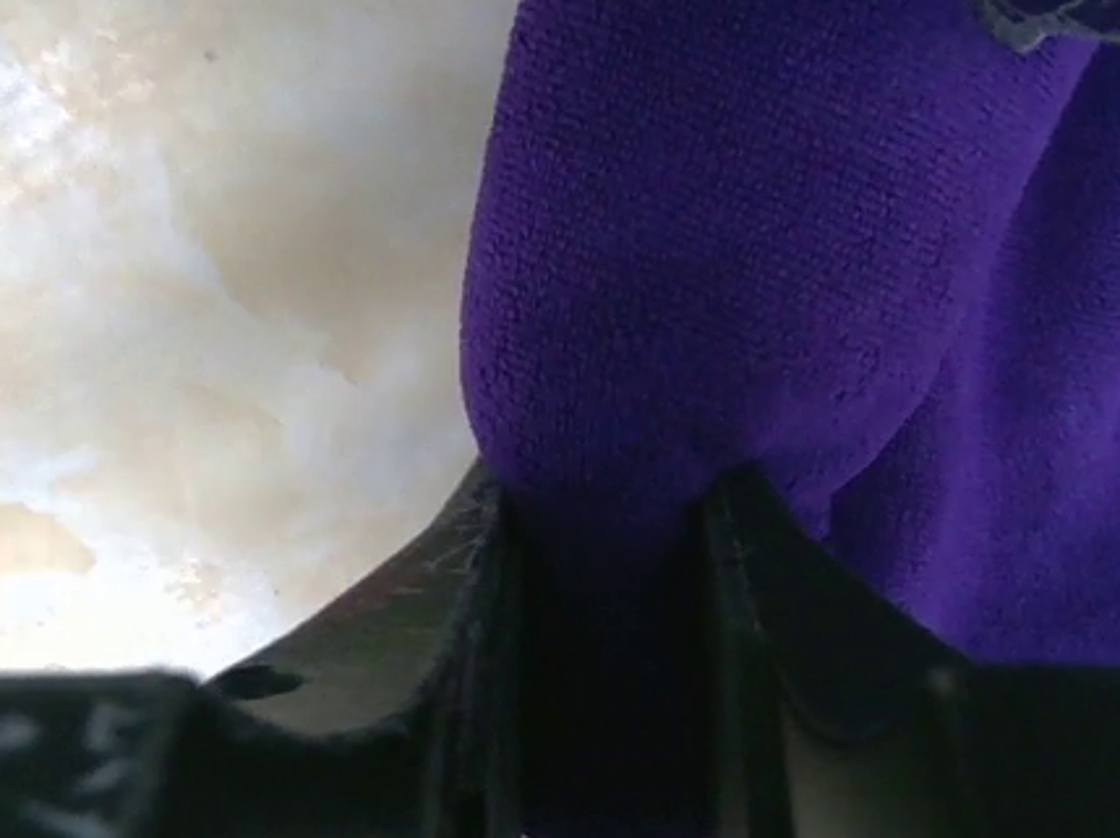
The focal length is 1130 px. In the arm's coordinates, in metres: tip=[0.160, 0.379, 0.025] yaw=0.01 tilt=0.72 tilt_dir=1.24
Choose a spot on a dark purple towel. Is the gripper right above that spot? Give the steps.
Dark purple towel: pixel (870, 257)
Where the gripper would land: (631, 460)
Offset right in the picture: about 0.016 m
Offset up in the picture: about 0.032 m
Picture right, in the arm's axes = (cos(yaw), sin(yaw)) = (cos(0.01), sin(0.01)) = (1.000, 0.010)
Picture up, in the arm's axes = (-sin(yaw), cos(yaw)) = (-0.010, 1.000)
Move = offset right * picture right + offset up * picture up = 0.016 * (1.000, 0.010) + 0.032 * (-0.010, 1.000) = (0.016, 0.032) m
New position = tip + move = (0.160, 0.379) + (0.016, 0.032) = (0.176, 0.411) m
Distance to move = sqrt(0.016^2 + 0.032^2) = 0.036 m
Lined up (within 0.02 m)? 0.036 >= 0.02, so no
